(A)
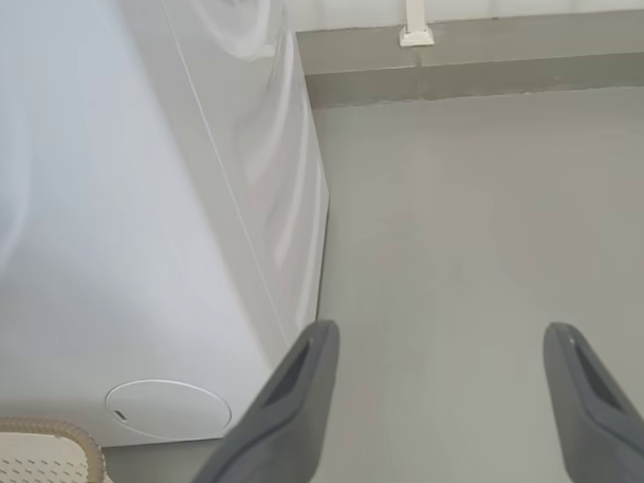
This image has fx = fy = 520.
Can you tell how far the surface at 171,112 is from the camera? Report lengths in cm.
29.4 cm
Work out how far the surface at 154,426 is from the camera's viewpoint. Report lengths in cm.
49.7 cm
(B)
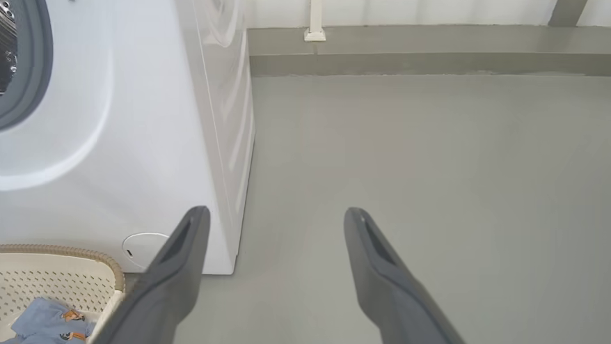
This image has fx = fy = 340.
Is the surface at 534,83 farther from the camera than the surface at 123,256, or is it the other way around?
the surface at 534,83
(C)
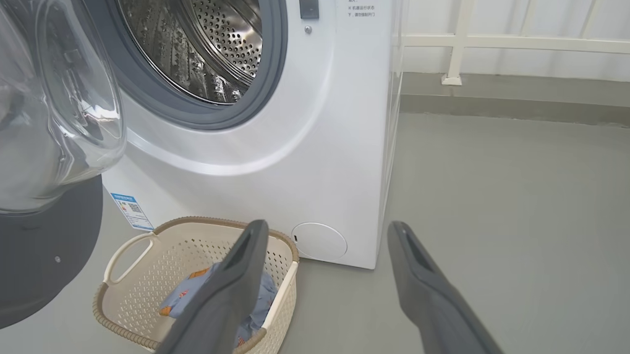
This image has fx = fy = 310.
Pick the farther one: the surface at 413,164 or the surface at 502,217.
the surface at 413,164
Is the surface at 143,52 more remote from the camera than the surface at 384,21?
yes
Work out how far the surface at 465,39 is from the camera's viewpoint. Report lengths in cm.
95.0 cm
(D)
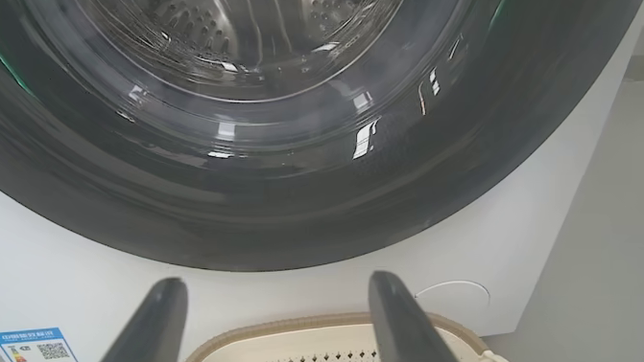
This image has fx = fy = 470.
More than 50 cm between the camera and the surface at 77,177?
no
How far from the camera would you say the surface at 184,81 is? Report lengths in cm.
34.5 cm
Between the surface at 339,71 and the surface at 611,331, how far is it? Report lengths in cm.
47.5 cm
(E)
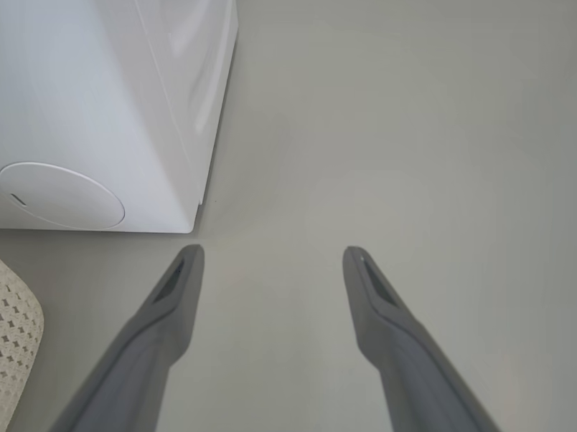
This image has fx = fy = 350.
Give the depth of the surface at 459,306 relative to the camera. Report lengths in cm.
32.1 cm
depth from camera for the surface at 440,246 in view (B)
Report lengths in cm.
58.9 cm
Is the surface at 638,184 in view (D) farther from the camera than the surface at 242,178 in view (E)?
yes
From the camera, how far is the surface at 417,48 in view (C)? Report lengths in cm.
106.8 cm
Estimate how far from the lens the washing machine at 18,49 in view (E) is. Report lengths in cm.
17.0 cm
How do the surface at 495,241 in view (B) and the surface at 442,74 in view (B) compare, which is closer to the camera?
the surface at 495,241 in view (B)
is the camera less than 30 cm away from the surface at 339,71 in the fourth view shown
no
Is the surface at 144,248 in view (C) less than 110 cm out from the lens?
yes
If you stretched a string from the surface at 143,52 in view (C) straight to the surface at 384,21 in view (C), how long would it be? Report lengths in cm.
39.7 cm
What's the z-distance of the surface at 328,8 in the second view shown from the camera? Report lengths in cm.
110.0 cm
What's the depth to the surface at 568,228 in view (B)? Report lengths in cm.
62.1 cm
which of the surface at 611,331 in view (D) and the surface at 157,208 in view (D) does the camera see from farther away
the surface at 611,331 in view (D)
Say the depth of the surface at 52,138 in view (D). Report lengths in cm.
29.4 cm
